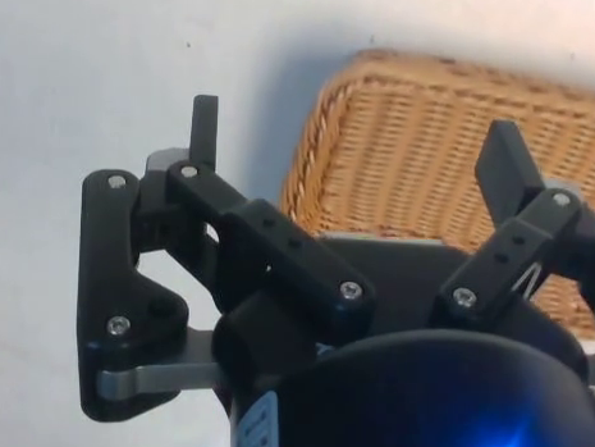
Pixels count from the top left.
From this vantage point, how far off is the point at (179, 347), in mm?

145 millimetres

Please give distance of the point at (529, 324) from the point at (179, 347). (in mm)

63 millimetres

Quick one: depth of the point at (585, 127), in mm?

526 millimetres

